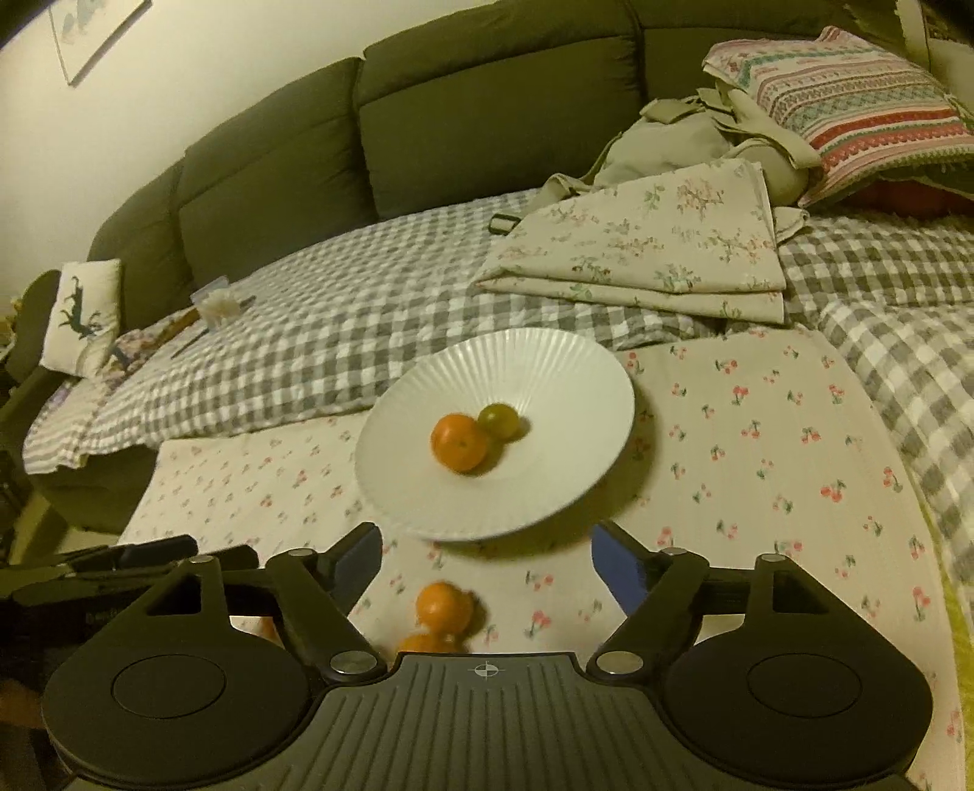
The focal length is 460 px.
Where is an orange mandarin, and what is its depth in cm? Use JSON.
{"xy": [460, 442], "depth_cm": 32.6}
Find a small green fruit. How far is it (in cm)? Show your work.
Location: (498, 420)
Opposite edges: (484, 407), (517, 434)
Size in the image = √((517 − 484)² + (434 − 407)²) = 43 px
Actual size ≈ 3.2 cm
Depth = focal length × actual size ÷ size in the image = 460 × 3.2 ÷ 43 = 34.2 cm
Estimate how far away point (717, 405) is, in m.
0.31
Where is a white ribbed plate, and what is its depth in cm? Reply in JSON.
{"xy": [548, 359], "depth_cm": 37.5}
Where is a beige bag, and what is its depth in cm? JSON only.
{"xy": [682, 146], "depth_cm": 47.0}
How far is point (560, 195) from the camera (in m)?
0.63
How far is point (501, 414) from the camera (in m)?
0.34
